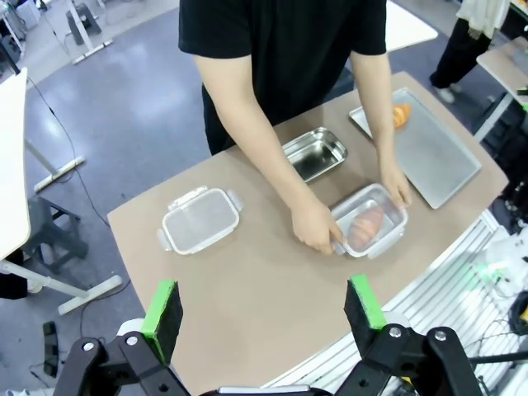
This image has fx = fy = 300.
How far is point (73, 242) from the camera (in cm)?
151.5
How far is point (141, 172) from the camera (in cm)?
188.9
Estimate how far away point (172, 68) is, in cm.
237.3
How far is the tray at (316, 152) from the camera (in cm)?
87.1
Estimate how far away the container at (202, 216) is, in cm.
78.9
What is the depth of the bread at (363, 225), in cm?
76.1
